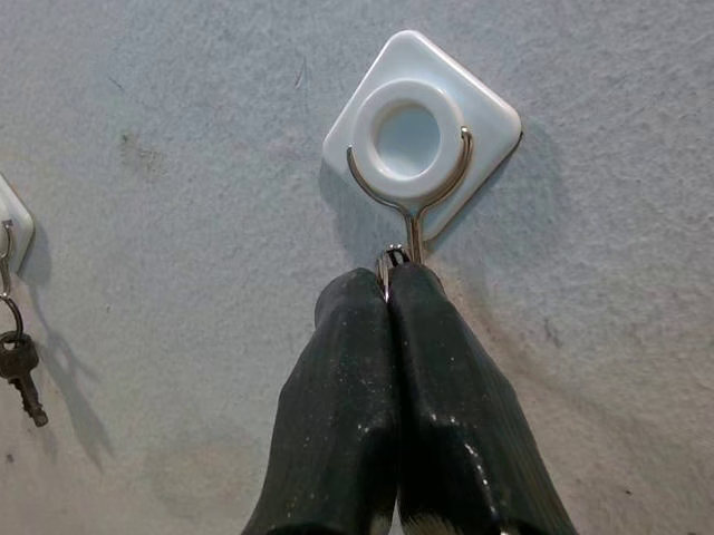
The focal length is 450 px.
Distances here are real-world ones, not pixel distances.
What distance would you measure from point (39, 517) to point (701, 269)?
371 millimetres

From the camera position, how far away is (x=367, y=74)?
117 mm

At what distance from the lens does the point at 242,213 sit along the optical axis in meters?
0.153

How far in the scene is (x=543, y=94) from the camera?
3.97 inches

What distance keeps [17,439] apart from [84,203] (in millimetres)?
184

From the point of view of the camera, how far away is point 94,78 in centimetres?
17.2

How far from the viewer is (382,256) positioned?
12.7 cm

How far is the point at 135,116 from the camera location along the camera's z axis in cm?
16.6

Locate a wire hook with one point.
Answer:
(414,213)

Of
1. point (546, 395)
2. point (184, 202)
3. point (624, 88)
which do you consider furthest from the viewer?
point (184, 202)

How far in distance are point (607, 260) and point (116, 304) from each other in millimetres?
192

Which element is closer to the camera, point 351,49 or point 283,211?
point 351,49

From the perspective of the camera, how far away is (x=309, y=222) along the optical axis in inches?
5.53

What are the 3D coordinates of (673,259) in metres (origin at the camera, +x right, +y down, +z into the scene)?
(0.068, -0.001, 0.095)

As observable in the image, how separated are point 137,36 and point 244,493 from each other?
0.178 meters

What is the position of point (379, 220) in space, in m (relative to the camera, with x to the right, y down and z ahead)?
(0.007, -0.012, 0.127)

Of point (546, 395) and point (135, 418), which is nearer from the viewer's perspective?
point (546, 395)

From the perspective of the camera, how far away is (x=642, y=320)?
0.101 metres
